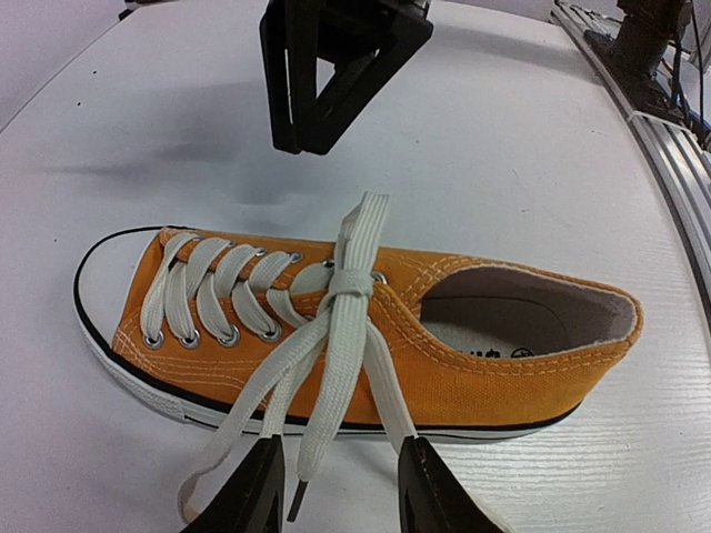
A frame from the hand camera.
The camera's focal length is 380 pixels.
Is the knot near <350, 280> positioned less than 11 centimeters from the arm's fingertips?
yes
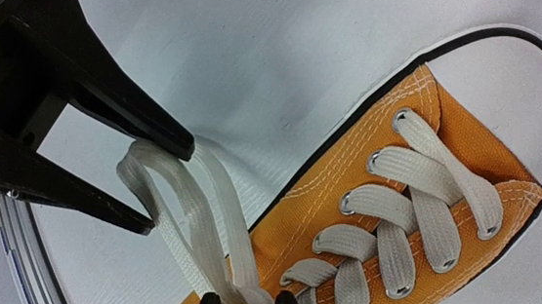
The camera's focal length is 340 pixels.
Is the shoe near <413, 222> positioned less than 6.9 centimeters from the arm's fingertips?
yes
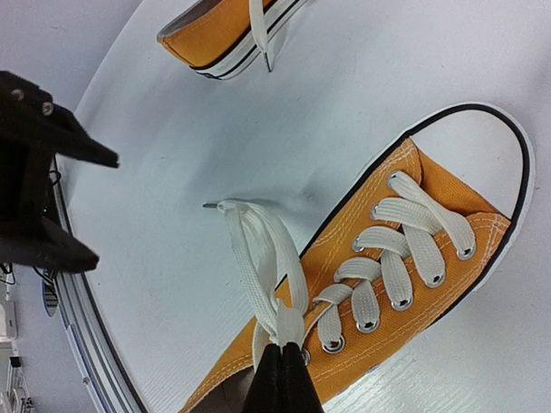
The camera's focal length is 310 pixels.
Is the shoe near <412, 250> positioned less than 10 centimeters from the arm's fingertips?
yes
